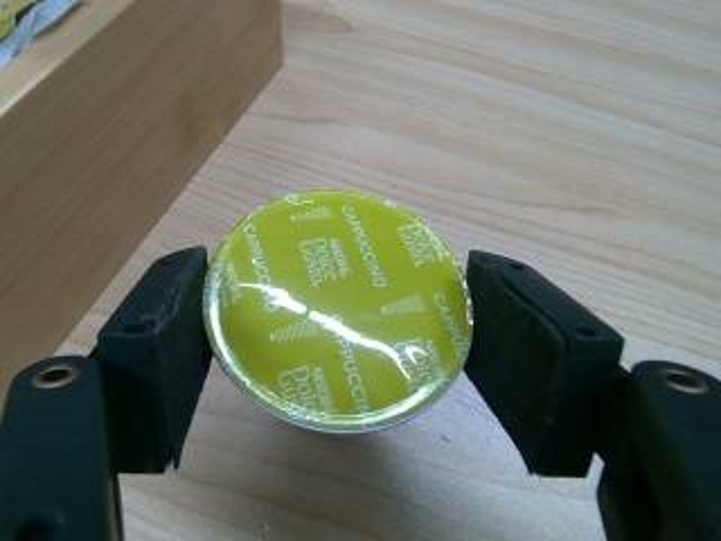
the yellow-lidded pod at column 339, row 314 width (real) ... 45 mm
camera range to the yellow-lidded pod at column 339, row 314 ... 81 mm
